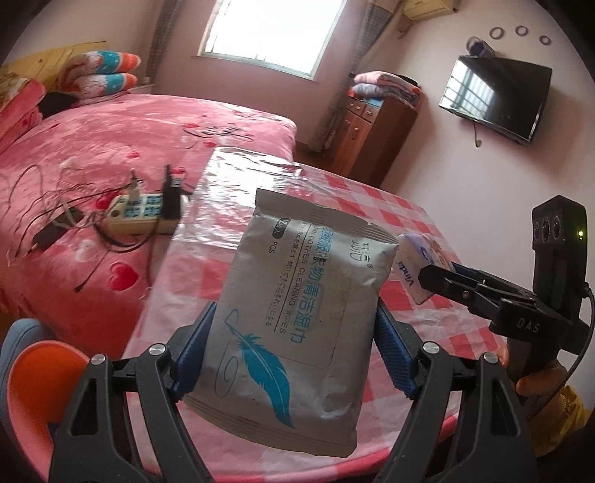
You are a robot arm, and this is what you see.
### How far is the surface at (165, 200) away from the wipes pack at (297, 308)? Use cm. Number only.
34.8

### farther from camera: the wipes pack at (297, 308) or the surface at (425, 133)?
surface at (425, 133)

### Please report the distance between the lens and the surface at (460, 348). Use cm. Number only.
25.5

